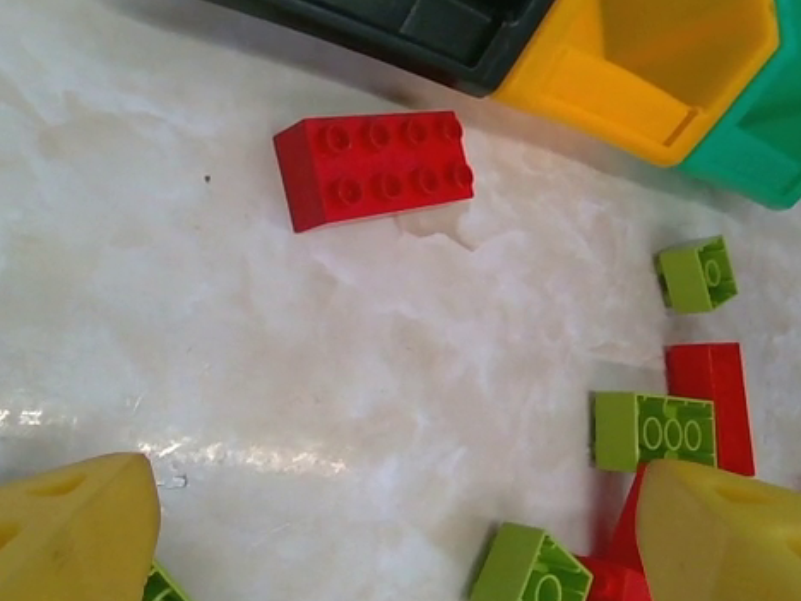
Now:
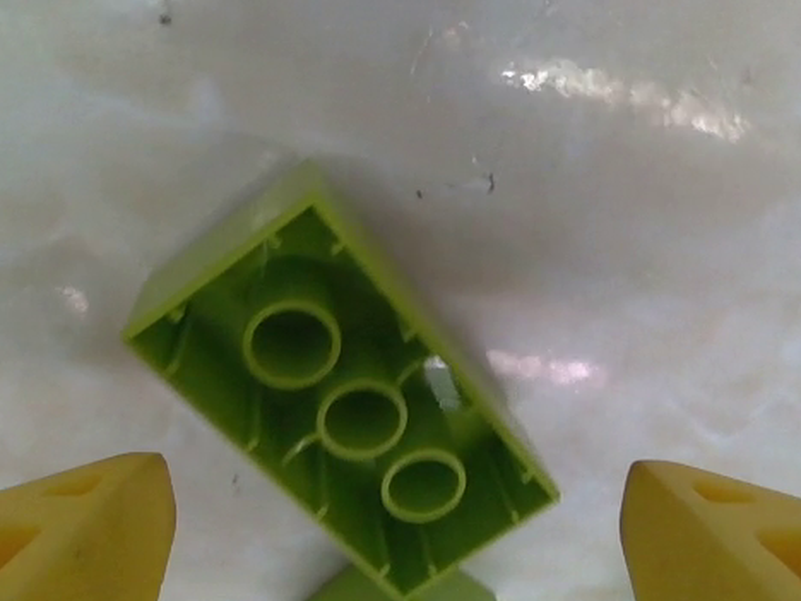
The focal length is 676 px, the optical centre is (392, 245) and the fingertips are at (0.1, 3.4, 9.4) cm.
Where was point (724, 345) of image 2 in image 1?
[344, 565]
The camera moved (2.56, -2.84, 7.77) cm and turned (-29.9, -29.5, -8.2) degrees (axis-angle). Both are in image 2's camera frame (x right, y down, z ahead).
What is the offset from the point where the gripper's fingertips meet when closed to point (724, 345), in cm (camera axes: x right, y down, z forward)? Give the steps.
In image 1: (344, 565)
Lens distortion: small
Corrected for the turn = (344, 565) rotated by (29.9, 29.5, 8.2) degrees = (686, 211)
Parallax in y = 211 - 345 = -134 px
Pixels from centre = 211 - 245 = -34 px
Depth = (focal length × move down - pixels from centre × move ahead) / parallax = (676 × (-2.84) - (-34) × 7.77) / (-134) = (-1919.84 - (-264.18)) / (-134) = -1655.66 / (-134) = 12.4 cm
Right of the camera = (x - centre x) × depth / focal length = (724 - 392) × 12.4 / 676 = 6.1 cm
Down from the camera = (y - centre y) × depth / focal length = (345 - 245) × 12.4 / 676 = 1.8 cm
Offset = (right, down, depth) - fingertips = (6.1, 1.8, 12.4) - (0.1, 3.4, 9.4) = (6.0, -1.6, 3.0) cm
Would closing now pinch that exact spot? no
